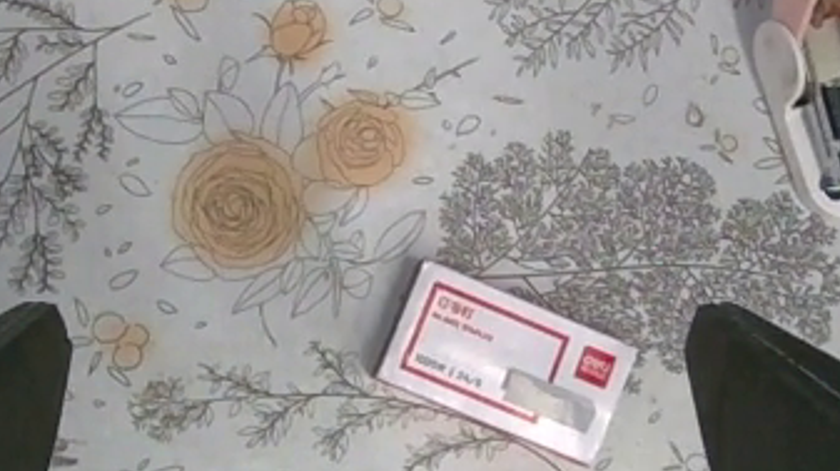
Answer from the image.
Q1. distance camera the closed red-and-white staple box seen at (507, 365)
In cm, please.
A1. Approx. 30.7 cm

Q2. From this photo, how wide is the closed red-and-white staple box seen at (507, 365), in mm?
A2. Approx. 38 mm

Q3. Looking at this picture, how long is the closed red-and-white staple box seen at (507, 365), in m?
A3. Approx. 0.069 m

